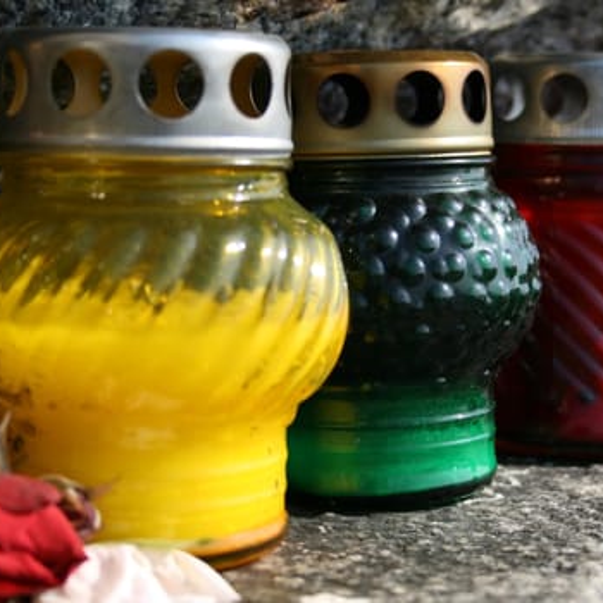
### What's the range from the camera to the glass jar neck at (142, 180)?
The z-distance from the camera to the glass jar neck at (142, 180) is 0.53 meters.

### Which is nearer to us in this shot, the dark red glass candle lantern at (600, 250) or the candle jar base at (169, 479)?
Of the two, the dark red glass candle lantern at (600, 250) and the candle jar base at (169, 479), the one nearest the camera is the candle jar base.

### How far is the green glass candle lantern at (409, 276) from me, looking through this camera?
Seen from the camera, the green glass candle lantern at (409, 276) lies at a depth of 0.58 meters.

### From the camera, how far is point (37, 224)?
The z-distance from the camera to point (37, 224) is 0.53 meters.

